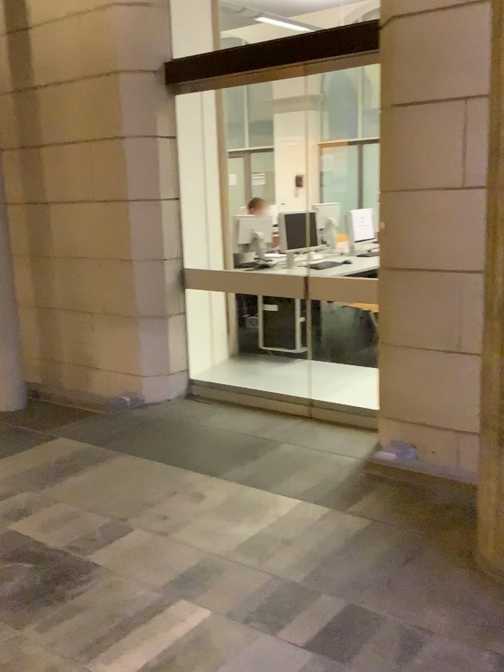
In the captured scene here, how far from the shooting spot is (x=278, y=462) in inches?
149

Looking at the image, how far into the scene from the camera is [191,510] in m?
3.24

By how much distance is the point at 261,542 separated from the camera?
9.65ft

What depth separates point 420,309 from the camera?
144 inches

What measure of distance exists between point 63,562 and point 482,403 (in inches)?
65.9

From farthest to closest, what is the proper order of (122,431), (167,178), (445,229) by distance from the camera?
(167,178), (122,431), (445,229)

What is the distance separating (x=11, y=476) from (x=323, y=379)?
2.07m

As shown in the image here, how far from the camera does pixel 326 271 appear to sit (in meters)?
4.31

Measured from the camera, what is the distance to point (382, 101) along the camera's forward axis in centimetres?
359

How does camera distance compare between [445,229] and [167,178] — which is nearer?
[445,229]

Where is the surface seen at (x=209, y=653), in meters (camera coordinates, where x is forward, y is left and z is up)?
(2.25, 0.13, -0.97)

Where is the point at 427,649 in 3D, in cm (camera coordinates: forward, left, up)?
(224, -53, -94)

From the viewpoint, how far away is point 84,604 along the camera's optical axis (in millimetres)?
2536

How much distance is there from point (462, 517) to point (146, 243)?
2670 millimetres

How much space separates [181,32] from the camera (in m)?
4.70

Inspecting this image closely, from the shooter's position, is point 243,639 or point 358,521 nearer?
point 243,639

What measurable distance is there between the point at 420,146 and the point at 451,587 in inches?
78.2

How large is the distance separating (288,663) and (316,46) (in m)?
3.18

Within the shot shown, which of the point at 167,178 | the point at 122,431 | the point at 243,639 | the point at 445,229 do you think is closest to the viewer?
the point at 243,639

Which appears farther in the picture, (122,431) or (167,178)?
(167,178)

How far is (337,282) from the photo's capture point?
4269mm

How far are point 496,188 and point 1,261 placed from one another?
341 centimetres

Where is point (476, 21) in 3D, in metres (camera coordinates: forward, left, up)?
(3.19, -0.96, 1.35)
